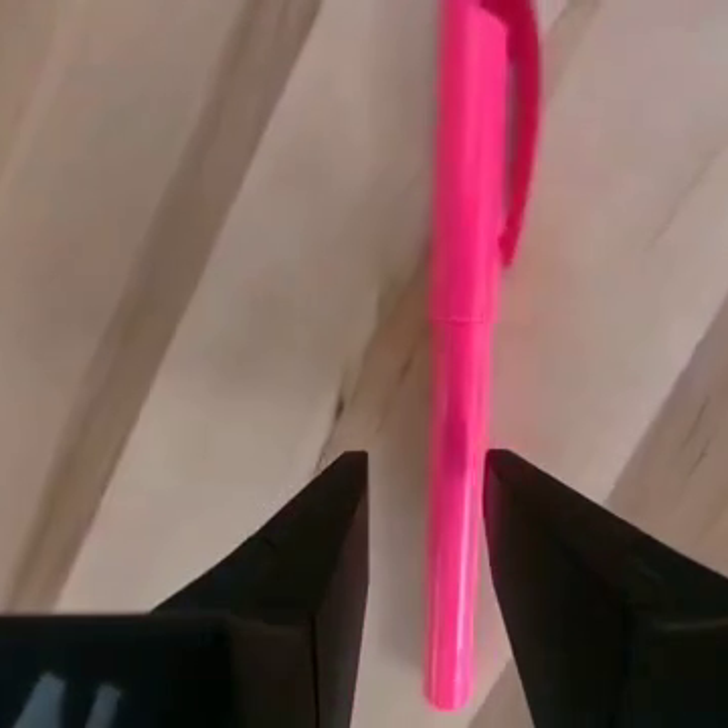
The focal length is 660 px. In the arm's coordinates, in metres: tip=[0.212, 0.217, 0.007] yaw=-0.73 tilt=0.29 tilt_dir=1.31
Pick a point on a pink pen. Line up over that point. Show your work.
Pink pen: pixel (462, 322)
Going straight down, the gripper lands at: (437, 459)
Offset right in the picture ≈ 0.004 m
Offset up in the picture ≈ 0.025 m
Picture right, in the arm's axes = (cos(yaw), sin(yaw)) = (cos(-0.73), sin(-0.73)) = (0.745, -0.667)
Picture up, in the arm's axes = (-sin(yaw), cos(yaw)) = (0.667, 0.745)
Move = offset right × picture right + offset up × picture up = 0.004 × (0.745, -0.667) + 0.025 × (0.667, 0.745) = (0.020, 0.016) m
New position = tip + move = (0.212, 0.217) + (0.020, 0.016) = (0.232, 0.233) m
Distance to move = √(0.020² + 0.016²) = 0.026 m
Lined up before the move (within 0.02 m)? 0.026 ≥ 0.02, so no
